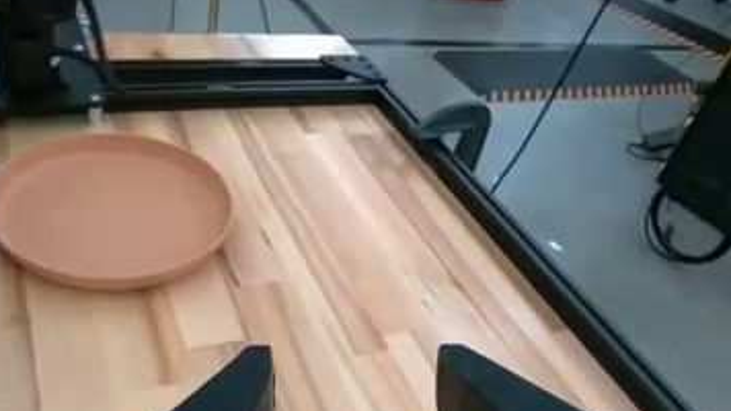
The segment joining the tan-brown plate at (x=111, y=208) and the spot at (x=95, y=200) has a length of 0.7 inches.
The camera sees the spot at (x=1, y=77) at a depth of 23.0 inches.
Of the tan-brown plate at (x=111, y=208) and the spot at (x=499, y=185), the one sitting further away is the spot at (x=499, y=185).
